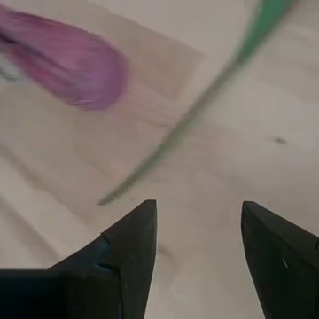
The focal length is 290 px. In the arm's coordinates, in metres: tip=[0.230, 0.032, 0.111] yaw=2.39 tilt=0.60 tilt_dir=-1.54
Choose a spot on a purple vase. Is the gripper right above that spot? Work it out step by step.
Purple vase: pixel (66, 62)
Where the gripper would land: (256, 193)
Gap right in the image: about -0.132 m
Gap up in the image: about 0.102 m
Image right, in the arm's axes = (cos(yaw), sin(yaw)) = (cos(2.39), sin(2.39)) = (-0.731, 0.683)
Image up, in the arm's axes = (-sin(yaw), cos(yaw)) = (-0.683, -0.731)
Move = gap right * image right + gap up * image up = -0.132 * (-0.731, 0.683) + 0.102 * (-0.683, -0.731) = (0.027, -0.165) m
Goal = tip + move = (0.230, 0.032) + (0.027, -0.165) = (0.257, -0.133) m
Distance to move = sqrt(0.027^2 + (-0.165)^2) = 0.167 m
Lined up (within 0.02 m)? 0.167 >= 0.02, so no
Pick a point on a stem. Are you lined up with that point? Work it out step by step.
Stem: pixel (181, 133)
Where the gripper would land: (256, 193)
Gap right in the image: about -0.061 m
Gap up in the image: about 0.049 m
Image right, in the arm's axes = (cos(yaw), sin(yaw)) = (cos(2.39), sin(2.39)) = (-0.731, 0.683)
Image up, in the arm's axes = (-sin(yaw), cos(yaw)) = (-0.683, -0.731)
Move = gap right * image right + gap up * image up = -0.061 * (-0.731, 0.683) + 0.049 * (-0.683, -0.731) = (0.011, -0.077) m
Goal = tip + move = (0.230, 0.032) + (0.011, -0.077) = (0.241, -0.045) m
Distance to move = sqrt(0.011^2 + (-0.077)^2) = 0.078 m
Lined up (within 0.02 m)? 0.078 >= 0.02, so no
